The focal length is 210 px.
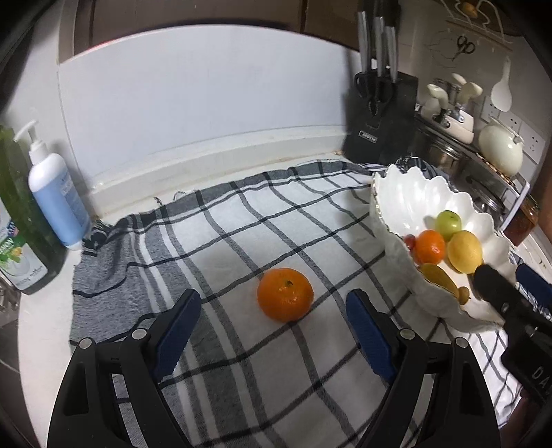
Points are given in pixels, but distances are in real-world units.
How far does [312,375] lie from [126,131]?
0.356m

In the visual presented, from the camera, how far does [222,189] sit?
294 mm

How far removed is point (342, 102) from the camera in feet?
1.241

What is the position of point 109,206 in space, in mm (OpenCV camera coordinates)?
(-250, -43, 251)

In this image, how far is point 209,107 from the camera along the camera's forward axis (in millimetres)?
264

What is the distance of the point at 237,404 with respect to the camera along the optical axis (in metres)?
0.123

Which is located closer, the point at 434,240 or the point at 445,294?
the point at 445,294

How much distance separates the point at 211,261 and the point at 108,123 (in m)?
0.239

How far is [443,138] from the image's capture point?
36.8cm

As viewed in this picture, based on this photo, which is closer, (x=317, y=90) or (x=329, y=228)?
(x=329, y=228)

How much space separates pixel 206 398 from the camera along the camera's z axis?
12.3 centimetres

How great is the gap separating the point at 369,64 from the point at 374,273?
36.3 centimetres

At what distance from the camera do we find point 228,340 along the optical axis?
161 millimetres

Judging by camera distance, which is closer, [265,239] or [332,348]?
[332,348]

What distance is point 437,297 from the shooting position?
0.132 meters

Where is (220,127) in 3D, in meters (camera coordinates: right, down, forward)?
(-0.083, -0.168, 0.298)

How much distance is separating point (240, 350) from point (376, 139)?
1.374 ft
